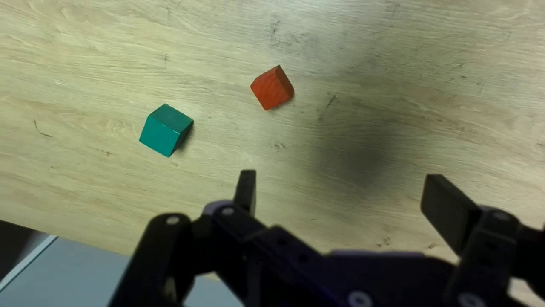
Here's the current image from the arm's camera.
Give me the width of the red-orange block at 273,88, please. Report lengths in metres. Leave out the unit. 0.05
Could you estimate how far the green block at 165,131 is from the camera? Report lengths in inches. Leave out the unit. 17
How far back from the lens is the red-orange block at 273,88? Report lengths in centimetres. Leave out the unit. 40
